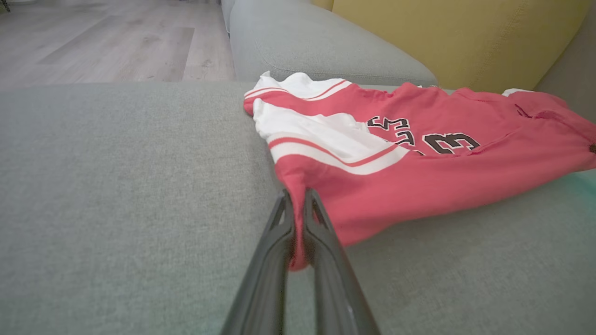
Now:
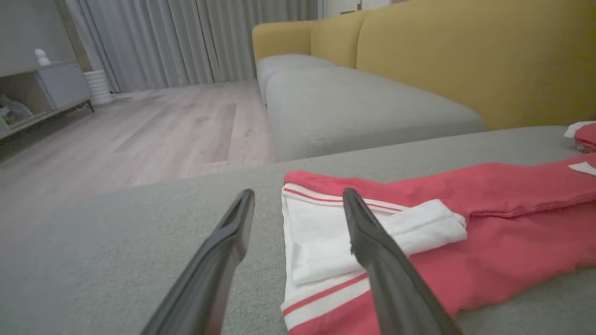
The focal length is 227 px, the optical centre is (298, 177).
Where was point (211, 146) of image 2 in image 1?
[161, 72]
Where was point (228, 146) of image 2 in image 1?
[182, 74]
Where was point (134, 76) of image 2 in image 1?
out of view
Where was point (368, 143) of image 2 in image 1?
hidden
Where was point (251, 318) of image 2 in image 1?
[203, 191]
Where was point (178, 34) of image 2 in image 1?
out of view
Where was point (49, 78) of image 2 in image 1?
out of view
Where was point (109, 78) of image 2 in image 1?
out of view
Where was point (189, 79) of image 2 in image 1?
out of view
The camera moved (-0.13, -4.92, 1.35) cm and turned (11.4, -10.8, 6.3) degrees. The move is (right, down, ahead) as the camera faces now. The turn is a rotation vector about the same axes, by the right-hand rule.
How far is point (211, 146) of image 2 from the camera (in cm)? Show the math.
Same point in image 1: (161, 72)
Lens distortion: small
With the camera's turn undone = (161, 72) rotated by (-11.4, 10.8, -6.3) degrees = (213, 140)
Disparity in y = 140 - 146 = -6 px, too small to triangulate
Estimated depth ~ 132.6 cm
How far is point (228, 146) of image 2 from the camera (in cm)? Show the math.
Same point in image 1: (182, 74)
Lens distortion: small
With the camera's turn undone = (182, 74) rotated by (-11.4, 10.8, -6.3) degrees = (230, 139)
Disparity in y = 139 - 146 = -7 px, too small to triangulate
Estimated depth ~ 132.4 cm
